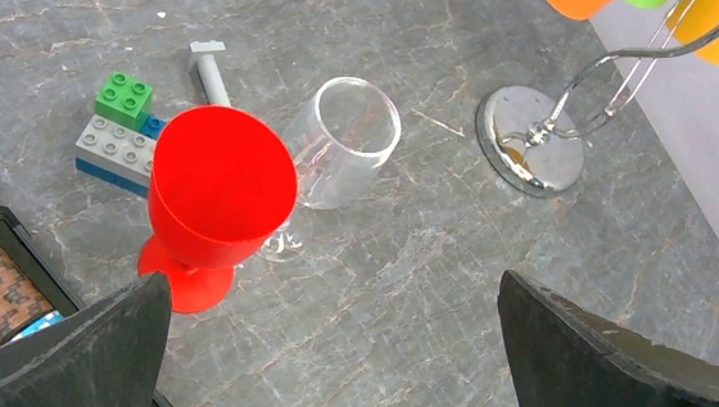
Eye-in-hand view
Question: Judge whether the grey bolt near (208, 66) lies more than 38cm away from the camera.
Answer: yes

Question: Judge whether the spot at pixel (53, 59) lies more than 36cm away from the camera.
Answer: yes

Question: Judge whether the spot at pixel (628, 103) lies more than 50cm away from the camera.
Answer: yes

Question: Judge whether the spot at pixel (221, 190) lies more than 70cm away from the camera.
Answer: no

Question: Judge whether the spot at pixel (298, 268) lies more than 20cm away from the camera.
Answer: yes

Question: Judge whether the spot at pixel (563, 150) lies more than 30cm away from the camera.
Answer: yes

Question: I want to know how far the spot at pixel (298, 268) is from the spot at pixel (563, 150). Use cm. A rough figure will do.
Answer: 37

